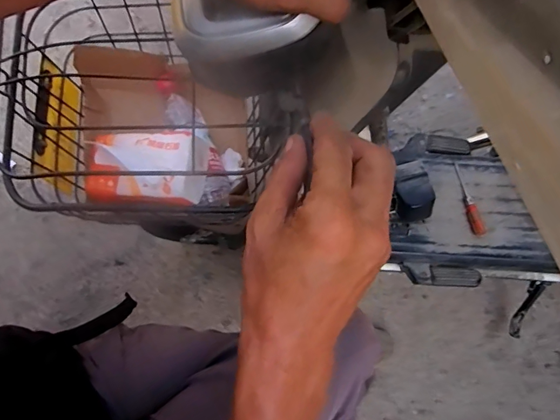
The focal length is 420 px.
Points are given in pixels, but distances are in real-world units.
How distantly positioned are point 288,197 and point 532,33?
14.4 centimetres

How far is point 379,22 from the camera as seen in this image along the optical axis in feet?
1.281

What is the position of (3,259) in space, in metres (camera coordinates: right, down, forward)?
(-0.711, 0.130, 1.083)

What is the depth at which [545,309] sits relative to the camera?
1.099 m

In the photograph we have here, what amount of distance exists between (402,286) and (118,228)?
0.761m

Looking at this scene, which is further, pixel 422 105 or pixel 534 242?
pixel 422 105

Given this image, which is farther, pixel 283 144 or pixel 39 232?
pixel 39 232

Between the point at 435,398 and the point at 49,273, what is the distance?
1023 millimetres

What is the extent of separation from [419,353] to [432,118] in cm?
69.3

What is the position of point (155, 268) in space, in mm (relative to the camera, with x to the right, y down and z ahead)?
(-325, 155, 1099)

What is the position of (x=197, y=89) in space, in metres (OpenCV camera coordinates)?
(-0.127, -0.187, 0.667)

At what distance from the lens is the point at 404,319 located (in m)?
1.073

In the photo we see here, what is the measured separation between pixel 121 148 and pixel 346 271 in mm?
431

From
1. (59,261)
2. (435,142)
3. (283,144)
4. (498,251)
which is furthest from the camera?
(59,261)

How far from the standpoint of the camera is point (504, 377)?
3.444 feet

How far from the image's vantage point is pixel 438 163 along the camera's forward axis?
868 millimetres

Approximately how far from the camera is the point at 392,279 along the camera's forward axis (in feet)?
3.642

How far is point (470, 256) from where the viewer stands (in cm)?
80.5

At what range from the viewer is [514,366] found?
1.058 metres

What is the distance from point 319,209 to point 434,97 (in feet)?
3.970

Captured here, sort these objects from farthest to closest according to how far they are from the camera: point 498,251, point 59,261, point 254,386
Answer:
1. point 59,261
2. point 498,251
3. point 254,386

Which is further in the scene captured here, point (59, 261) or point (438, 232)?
point (59, 261)

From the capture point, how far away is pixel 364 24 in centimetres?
39.2
